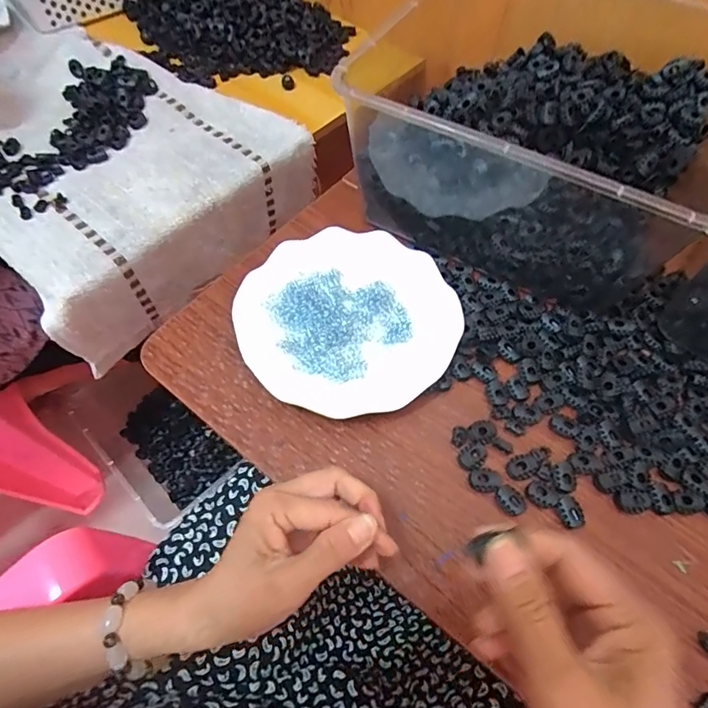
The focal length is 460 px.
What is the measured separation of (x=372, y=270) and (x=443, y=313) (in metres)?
0.08

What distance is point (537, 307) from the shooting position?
413 millimetres

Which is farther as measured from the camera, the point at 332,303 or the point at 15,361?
the point at 15,361

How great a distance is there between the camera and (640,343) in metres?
0.40

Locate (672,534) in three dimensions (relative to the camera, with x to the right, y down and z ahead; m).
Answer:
(0.230, 0.130, 0.331)

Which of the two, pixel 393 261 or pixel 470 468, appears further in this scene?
pixel 393 261

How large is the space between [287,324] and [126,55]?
479 mm

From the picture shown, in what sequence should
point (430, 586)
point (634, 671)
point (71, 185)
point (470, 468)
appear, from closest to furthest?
1. point (634, 671)
2. point (430, 586)
3. point (470, 468)
4. point (71, 185)

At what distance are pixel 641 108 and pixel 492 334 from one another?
0.27 m

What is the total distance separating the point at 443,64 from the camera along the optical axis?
26.47 inches

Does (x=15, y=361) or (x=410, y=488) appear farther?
(x=15, y=361)

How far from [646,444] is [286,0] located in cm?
75.7

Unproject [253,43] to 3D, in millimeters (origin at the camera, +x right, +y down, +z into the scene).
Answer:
(-141, -436, 643)

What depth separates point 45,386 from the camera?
2.457 feet

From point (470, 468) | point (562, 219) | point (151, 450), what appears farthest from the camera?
point (151, 450)

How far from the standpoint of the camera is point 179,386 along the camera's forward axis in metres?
0.38

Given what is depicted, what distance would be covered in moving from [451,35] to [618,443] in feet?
1.92

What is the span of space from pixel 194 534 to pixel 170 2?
72.6 centimetres

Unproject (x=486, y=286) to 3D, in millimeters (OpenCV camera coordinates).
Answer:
(124, -63, 428)

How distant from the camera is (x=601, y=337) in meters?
0.40

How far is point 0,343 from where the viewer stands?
0.56 metres

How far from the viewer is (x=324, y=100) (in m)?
0.63

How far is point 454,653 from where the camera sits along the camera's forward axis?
0.44 meters
